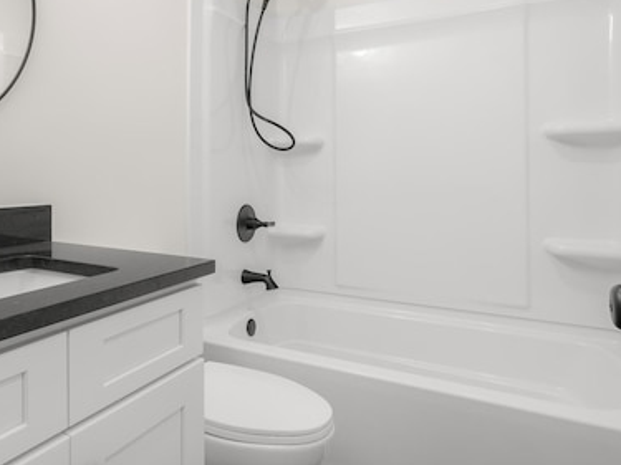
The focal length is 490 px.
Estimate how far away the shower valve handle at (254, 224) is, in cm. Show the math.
Opposite edges: (242, 205), (272, 227)
Actual span ≈ 17.5 cm
Apparent span = √((272 - 242)² + (227 - 205)²) = 37 px
Depth = focal length · actual span / apparent span = 490 · 17.5 / 37 = 231.8 cm
